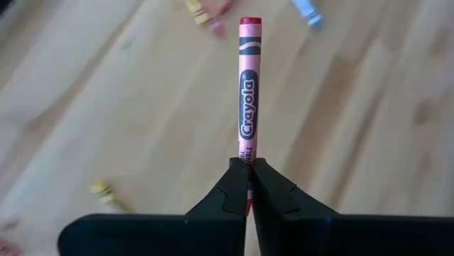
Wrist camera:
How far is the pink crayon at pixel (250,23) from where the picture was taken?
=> 0.083m.
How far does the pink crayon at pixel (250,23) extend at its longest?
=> 0.058m.
